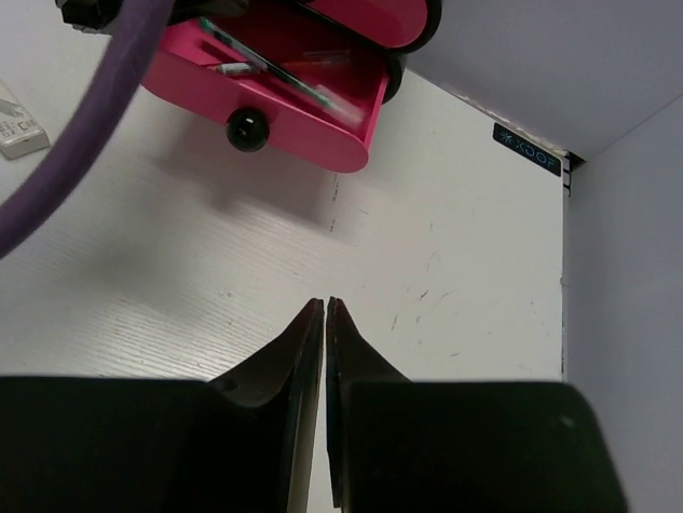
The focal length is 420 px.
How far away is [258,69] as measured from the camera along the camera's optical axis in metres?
0.334

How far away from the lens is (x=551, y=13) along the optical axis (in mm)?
459

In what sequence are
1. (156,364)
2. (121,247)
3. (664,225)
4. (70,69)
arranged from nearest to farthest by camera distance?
1. (156,364)
2. (121,247)
3. (70,69)
4. (664,225)

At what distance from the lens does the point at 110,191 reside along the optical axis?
0.331 metres

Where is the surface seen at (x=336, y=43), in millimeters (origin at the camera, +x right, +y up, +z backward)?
(-4, 176, -351)

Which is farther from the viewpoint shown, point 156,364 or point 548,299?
point 548,299

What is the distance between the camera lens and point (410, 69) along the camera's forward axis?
54.9 cm

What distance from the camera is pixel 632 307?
0.431 meters

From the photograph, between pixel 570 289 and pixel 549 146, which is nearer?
pixel 570 289

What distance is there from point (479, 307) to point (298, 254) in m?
0.188

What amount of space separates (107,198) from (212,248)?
0.290ft

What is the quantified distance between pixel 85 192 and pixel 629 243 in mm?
543

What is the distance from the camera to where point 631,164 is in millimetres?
518

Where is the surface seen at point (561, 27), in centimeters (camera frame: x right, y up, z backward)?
(24.5, 25.5, -46.8)

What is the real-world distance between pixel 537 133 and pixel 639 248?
0.707 feet

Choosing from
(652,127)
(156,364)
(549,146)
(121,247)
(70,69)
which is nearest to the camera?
(156,364)

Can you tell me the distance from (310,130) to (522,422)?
0.957 ft

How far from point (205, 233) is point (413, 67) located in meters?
0.368

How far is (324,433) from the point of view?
47 millimetres

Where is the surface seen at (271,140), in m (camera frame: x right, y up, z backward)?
(-0.053, 0.087, -0.322)

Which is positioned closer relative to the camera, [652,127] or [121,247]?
[121,247]

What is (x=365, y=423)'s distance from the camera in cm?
3.2

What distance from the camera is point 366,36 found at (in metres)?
0.320
